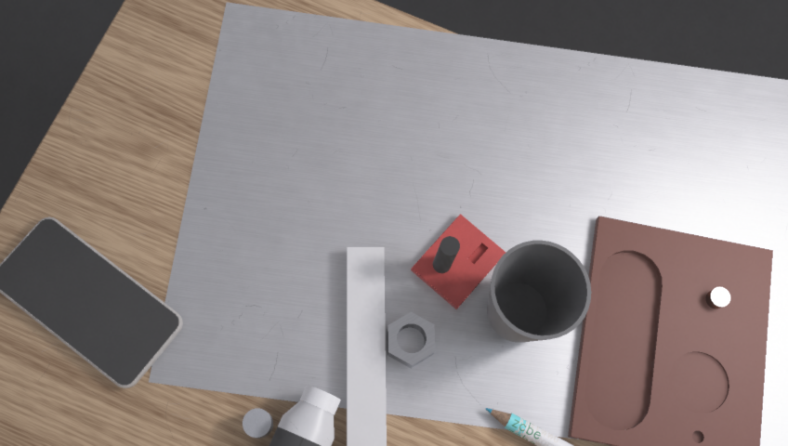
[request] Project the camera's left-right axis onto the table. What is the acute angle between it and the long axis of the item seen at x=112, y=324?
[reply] 37°
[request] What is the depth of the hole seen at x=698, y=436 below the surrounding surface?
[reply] 0.5 cm
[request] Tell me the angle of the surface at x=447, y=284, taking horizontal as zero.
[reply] 0°
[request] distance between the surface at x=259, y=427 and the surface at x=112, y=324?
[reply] 15.1 cm
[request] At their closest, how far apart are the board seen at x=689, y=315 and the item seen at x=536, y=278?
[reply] 2.8 cm
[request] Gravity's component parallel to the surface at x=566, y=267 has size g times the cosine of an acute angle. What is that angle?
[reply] 7°
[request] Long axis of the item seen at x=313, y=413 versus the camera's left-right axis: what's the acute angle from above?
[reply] 67°
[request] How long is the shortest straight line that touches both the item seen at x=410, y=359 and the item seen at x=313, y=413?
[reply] 5.4 cm
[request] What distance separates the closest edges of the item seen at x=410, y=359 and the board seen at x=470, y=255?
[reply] 2.6 cm
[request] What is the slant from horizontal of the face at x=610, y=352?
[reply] 0°
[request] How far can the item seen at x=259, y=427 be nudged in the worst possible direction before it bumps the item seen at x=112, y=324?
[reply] 8.9 cm
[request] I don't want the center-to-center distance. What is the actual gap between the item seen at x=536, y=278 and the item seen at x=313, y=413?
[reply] 13.8 cm
